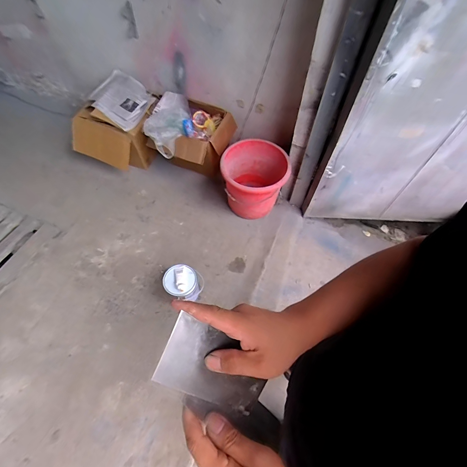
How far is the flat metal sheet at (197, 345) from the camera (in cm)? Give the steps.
Opposite edges: (165, 345), (263, 388)
Real span ≈ 11.6 cm
Span in pixels = √((263 - 165)² + (388 - 345)²) = 107 px
Focal length ≈ 270 px
Depth = focal length × real span / span in pixels = 270 × 11.6 / 107 = 29.3 cm
